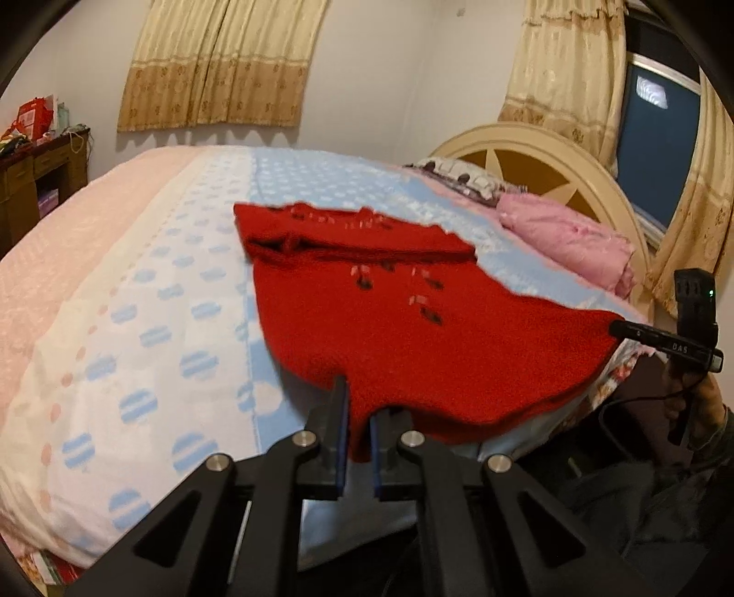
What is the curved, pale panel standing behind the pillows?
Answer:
The bed's headboard
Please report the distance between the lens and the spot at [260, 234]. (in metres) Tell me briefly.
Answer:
Looks like 0.341 m.
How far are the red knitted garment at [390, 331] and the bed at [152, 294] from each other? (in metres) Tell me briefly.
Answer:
The distance is about 0.247 m.
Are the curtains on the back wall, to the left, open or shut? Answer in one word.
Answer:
Shut
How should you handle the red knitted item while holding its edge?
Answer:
Grip the edge gently and move it slowly so the knit does not stretch or snag.
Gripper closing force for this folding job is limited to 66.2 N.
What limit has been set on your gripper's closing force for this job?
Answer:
66.2 N
